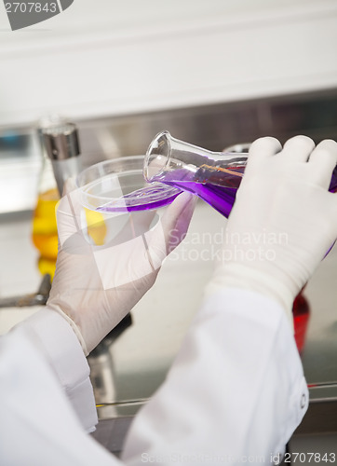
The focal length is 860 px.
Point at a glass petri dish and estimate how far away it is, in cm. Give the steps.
Location: (122, 186)
Edges: (76, 181), (180, 193)
Apparent size = sqrt((180 - 76)**2 + (193 - 181)**2) = 105 px
Physical size ~ 10.1 cm
Depth = focal length * physical size / apparent size = 860 * 10.1 / 105 = 82.7 cm
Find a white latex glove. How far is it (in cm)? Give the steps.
Location: (111, 263)
Edges: (62, 315), (181, 194)
Apparent size = sqrt((181 - 62)**2 + (315 - 194)**2) = 170 px
Physical size ~ 15.7 cm
Depth = focal length * physical size / apparent size = 860 * 15.7 / 170 = 79.4 cm
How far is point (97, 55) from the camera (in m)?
1.200
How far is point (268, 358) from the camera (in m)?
0.602
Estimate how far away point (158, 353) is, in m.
0.825
